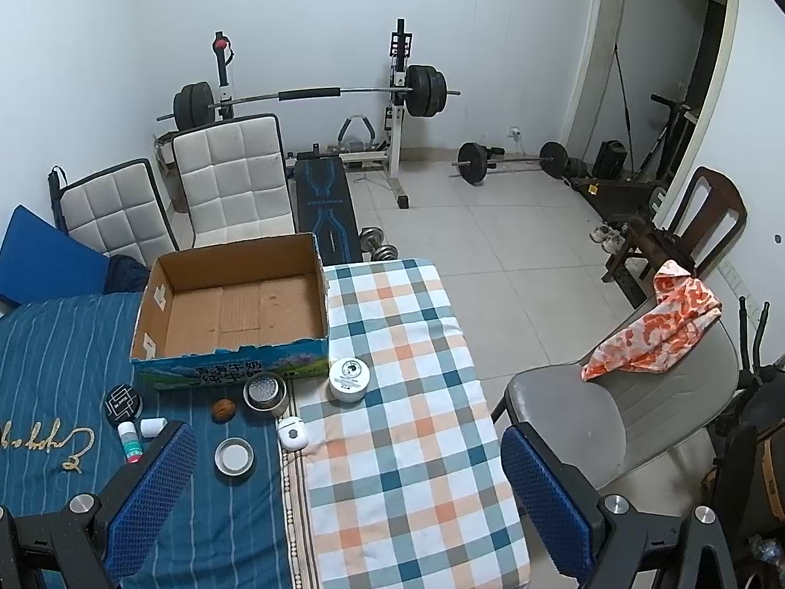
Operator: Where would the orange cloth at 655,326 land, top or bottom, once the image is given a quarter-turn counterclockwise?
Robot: top
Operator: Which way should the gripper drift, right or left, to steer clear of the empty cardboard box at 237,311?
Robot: right
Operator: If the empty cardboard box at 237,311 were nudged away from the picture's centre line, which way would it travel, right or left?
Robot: left
